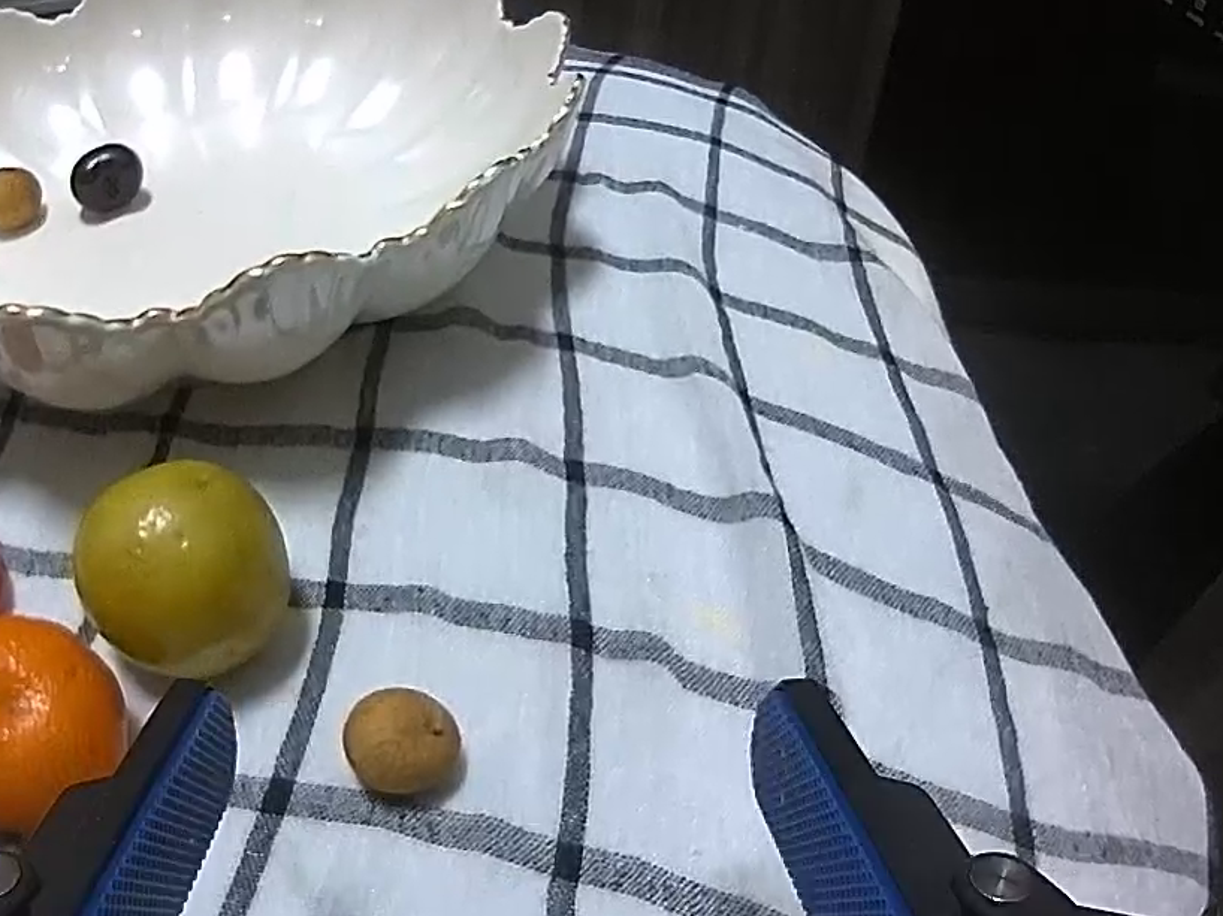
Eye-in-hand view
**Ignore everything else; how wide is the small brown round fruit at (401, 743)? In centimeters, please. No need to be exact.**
About 2 centimeters, judging by the image.

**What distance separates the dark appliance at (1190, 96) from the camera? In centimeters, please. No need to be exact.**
About 37 centimeters from the camera.

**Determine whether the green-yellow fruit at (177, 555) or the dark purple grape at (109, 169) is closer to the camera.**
The green-yellow fruit, it seems.

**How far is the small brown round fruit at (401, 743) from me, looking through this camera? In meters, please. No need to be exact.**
I'd say 0.17 meters.

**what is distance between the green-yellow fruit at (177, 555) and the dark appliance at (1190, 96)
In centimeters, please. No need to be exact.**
Just about 53 centimeters.

